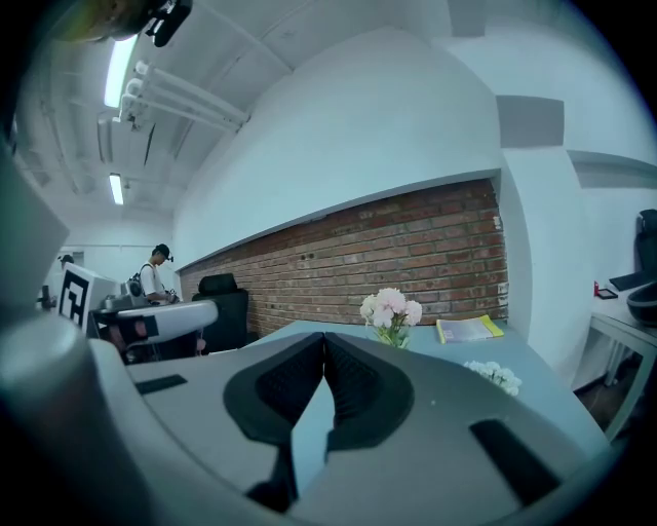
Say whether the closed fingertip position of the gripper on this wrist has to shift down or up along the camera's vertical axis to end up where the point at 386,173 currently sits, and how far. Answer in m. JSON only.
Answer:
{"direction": "up", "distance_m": 0.440}

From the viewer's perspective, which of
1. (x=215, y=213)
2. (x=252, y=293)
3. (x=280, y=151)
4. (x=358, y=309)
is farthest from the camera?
(x=215, y=213)

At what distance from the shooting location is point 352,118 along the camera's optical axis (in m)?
0.697

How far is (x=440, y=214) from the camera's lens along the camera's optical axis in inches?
24.85

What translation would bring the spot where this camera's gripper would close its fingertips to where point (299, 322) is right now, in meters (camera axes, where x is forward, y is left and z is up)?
(0.908, 0.183, -0.389)

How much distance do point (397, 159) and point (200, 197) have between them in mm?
2648

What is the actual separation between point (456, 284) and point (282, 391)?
83.0 cm

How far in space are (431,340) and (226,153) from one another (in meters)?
2.512

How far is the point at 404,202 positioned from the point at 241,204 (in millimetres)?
1264

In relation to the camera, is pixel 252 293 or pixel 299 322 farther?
pixel 252 293

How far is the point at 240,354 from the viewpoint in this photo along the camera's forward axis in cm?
6.2

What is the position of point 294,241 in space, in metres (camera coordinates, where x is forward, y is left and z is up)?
(1.088, 0.233, 0.114)

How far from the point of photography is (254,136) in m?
1.185

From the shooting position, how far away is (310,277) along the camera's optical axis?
1.016 meters

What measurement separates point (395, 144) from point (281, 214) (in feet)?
2.483

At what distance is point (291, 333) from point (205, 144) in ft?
9.549

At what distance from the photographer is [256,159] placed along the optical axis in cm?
113.7

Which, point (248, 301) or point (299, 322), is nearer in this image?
point (299, 322)

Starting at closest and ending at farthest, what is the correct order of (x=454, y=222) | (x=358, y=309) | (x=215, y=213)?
(x=454, y=222)
(x=358, y=309)
(x=215, y=213)

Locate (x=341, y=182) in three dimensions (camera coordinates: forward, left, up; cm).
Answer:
(74.7, -7.4, 38.7)

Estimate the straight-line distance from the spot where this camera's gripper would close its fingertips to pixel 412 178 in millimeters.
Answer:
720

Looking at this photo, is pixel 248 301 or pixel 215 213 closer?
pixel 248 301

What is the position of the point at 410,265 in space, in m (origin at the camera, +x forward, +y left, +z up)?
(0.714, -0.412, -0.038)

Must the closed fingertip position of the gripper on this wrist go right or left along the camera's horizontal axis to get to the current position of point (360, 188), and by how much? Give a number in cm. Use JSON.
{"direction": "right", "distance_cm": 17.0}

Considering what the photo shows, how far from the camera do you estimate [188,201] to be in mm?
2371

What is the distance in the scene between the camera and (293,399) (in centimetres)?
6.7

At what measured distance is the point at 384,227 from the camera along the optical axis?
77.5cm
